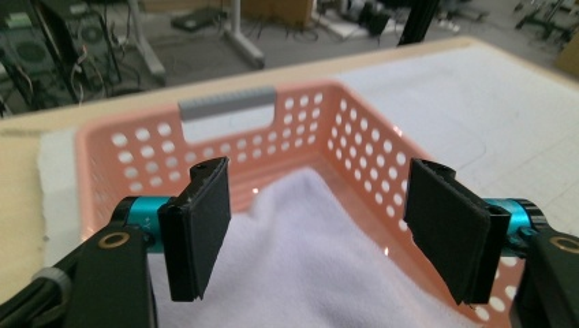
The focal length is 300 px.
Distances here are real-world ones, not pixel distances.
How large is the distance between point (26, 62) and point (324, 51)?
1601mm

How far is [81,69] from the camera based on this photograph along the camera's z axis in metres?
1.29

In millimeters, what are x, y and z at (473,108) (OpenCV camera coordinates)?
(274, -83, 440)

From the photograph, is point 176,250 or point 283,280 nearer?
point 176,250

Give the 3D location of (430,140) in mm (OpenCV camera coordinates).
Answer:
(177, -30, 370)

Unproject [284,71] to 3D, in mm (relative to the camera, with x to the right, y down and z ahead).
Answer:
(-8, -147, 474)

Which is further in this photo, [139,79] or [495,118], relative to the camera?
[139,79]

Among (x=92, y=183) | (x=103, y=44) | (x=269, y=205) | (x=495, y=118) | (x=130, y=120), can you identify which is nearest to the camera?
(x=92, y=183)

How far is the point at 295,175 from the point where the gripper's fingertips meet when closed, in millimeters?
141

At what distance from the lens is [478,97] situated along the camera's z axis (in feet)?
1.54

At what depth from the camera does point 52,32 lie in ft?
4.15

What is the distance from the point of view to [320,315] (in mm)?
200

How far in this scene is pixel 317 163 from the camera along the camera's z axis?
0.31 meters

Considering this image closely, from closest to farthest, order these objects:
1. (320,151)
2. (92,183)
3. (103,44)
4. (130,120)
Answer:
(92,183), (130,120), (320,151), (103,44)

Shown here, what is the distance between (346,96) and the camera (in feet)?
0.87

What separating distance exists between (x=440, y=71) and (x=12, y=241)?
60.6 cm

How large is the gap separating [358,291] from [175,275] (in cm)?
16.9

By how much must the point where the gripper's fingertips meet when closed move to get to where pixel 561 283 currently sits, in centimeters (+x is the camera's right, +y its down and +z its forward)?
(3.9, 1.4, -6.1)

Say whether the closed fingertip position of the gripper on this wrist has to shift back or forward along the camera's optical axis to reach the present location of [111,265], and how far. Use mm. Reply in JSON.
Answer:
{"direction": "back", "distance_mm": 58}

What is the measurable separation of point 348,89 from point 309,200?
105 millimetres

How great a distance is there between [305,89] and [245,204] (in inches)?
4.54

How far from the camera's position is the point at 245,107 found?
0.788 ft

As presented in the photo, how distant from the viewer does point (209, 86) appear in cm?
41.8

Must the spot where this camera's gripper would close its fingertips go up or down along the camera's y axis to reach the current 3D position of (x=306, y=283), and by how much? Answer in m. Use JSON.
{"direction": "down", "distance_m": 0.079}

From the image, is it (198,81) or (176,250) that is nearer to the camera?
(176,250)

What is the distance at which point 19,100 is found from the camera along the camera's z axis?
1195 mm

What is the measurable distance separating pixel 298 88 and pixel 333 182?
98 mm
